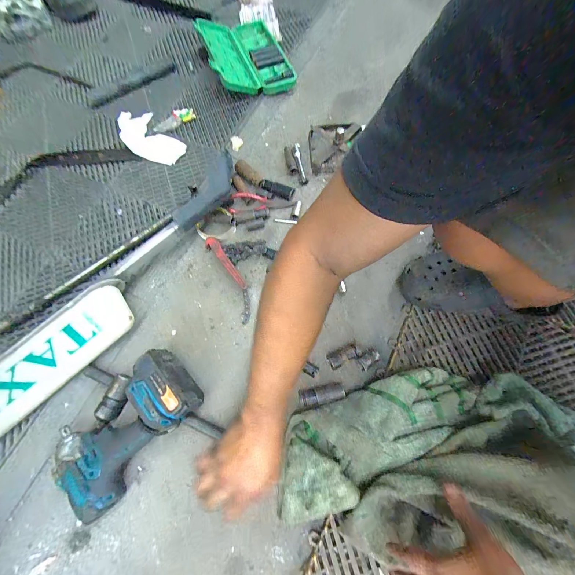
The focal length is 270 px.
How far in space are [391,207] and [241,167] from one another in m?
0.545

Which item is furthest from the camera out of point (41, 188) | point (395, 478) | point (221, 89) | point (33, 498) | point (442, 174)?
point (221, 89)

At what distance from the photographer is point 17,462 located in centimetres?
45.4

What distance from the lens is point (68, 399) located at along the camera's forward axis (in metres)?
0.487

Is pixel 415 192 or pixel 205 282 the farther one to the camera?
pixel 205 282

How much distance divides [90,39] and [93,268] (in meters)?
0.973

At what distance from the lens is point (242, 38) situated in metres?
0.757

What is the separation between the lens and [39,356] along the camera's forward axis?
0.452 meters

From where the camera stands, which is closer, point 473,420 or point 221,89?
point 473,420

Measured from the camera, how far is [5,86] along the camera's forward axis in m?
0.763

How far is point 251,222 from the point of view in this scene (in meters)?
0.612

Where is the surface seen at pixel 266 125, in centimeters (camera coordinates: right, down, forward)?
(-5.5, -42.2, 71.7)

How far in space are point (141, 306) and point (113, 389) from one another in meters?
0.159

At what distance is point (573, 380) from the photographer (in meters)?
0.475

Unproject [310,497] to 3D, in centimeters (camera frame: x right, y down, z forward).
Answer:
(3.2, 29.8, 39.0)

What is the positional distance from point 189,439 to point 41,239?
1.813 ft

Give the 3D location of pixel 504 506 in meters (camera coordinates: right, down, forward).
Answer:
(0.262, 0.265, 0.333)

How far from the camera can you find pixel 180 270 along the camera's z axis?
58.8 cm

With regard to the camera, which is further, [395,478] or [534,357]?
[534,357]

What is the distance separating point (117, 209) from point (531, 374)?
2.947 feet

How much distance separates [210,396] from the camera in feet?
1.645

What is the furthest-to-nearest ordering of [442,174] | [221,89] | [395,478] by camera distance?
[221,89] → [395,478] → [442,174]
